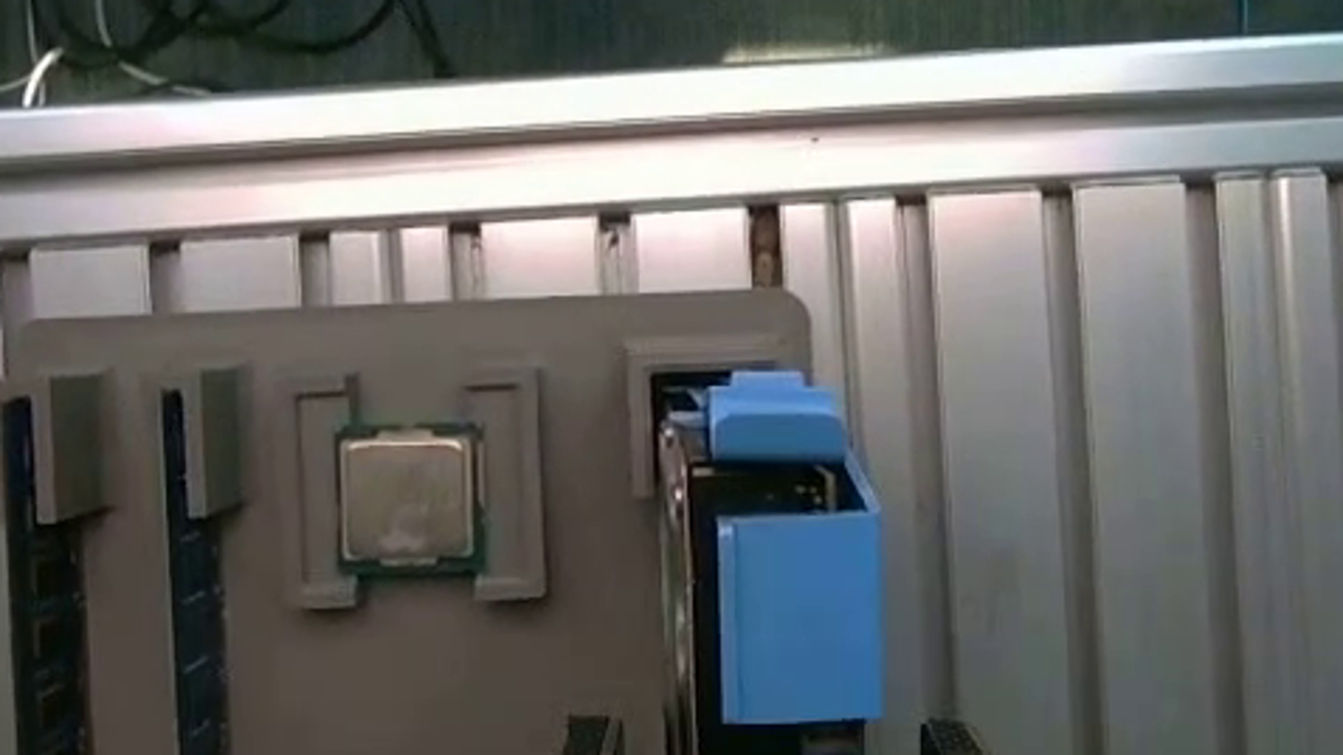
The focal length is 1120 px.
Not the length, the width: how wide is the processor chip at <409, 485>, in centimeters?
My estimate is 3.4 cm.
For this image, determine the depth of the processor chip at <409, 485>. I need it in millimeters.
Estimated at 274 mm.
